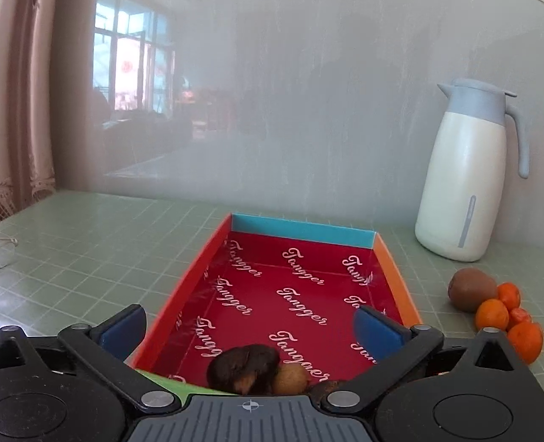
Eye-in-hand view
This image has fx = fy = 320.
Check which of the spot at pixel (x=76, y=49) and the spot at pixel (x=65, y=169) is farther from the camera.
Answer: The spot at pixel (x=65, y=169) is deeper.
Which is the more distant of the spot at pixel (x=96, y=59) and the spot at pixel (x=58, y=184)?
Answer: The more distant is the spot at pixel (x=58, y=184).
Next: the spot at pixel (x=181, y=32) or the spot at pixel (x=166, y=173), which is closer to the camera?
Answer: The spot at pixel (x=181, y=32) is nearer the lens.
From where this photo was taken, how far away is the spot at pixel (x=500, y=162)? Give it in metres. A rough figure will do.
Answer: The camera is 0.37 metres from the spot at pixel (x=500, y=162).
How far off is the spot at pixel (x=166, y=173) from the spot at pixel (x=58, y=184)? Give it in metres. A rough figure will do.
Answer: That's roughly 0.30 metres.
